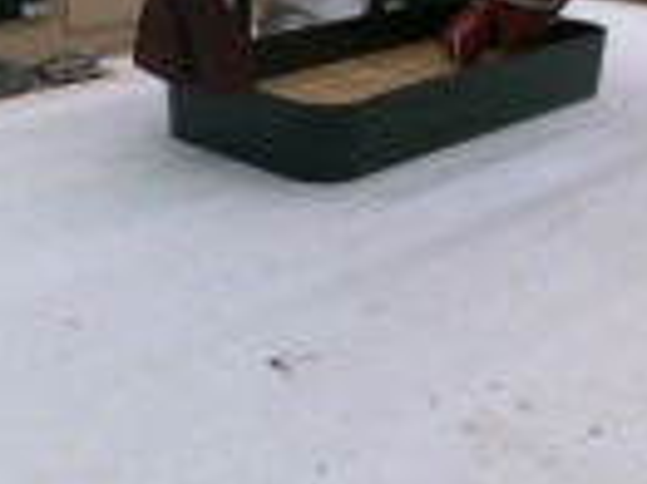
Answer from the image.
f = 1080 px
From the viewpoint of this photo, the point at column 461, row 56 is 0.508 m away.
From the viewpoint of this photo, the point at column 595, row 244 is 0.347 m away.
From the viewpoint of this photo, the tray at pixel column 402, row 96 is 0.398 m away.
From the viewpoint of this photo, the point at column 609, row 12 is 0.680 m away.
From the viewpoint of this photo, the point at column 511, row 363 is 0.275 m away.
